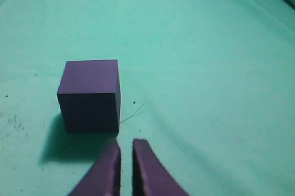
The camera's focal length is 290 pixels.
Input: How far to the left or right of where the gripper is pointing is the cube block at pixel (x=90, y=95)? Use inches. Just the number. Count right as positive.
Output: -1.1
Input: how much further forward from the jaw tips to the cube block at pixel (x=90, y=95)
Use inches. Just the number.
Output: 5.4
